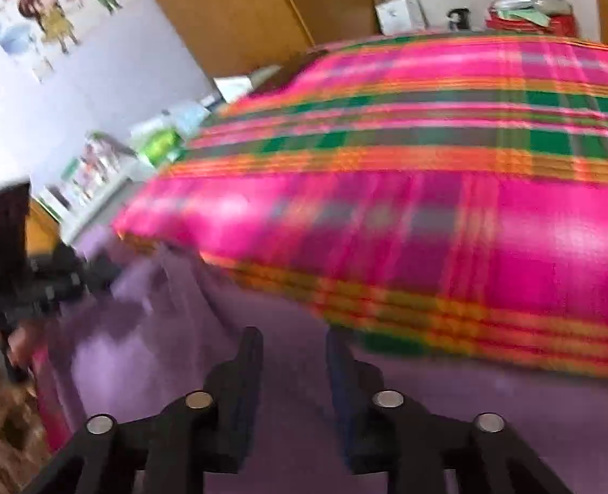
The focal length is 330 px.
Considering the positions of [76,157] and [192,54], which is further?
[192,54]

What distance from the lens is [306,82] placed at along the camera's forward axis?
0.470 m

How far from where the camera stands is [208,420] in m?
0.072

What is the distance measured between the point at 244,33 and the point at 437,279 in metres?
1.343

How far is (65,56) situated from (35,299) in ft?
5.084

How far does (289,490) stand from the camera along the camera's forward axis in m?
0.128

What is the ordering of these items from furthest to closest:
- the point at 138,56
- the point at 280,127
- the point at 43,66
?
the point at 138,56 > the point at 43,66 > the point at 280,127

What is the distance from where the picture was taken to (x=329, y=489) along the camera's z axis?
122 mm

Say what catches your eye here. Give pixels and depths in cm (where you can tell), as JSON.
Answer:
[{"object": "purple garment", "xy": [585, 454]}, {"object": "cluttered side table", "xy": [110, 171], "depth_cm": 110.4}]

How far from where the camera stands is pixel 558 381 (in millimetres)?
117

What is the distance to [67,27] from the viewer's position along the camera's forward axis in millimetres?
994

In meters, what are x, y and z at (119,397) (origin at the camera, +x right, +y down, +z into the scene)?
(-0.140, 0.115, 0.208)

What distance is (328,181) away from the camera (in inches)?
11.32

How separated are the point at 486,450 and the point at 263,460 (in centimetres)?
12.1

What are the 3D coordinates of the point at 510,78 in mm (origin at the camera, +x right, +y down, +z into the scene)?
(228, -185, 279)

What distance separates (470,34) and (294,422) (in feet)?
1.759

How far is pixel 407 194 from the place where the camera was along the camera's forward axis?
0.784ft

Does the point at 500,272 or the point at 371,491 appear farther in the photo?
the point at 500,272
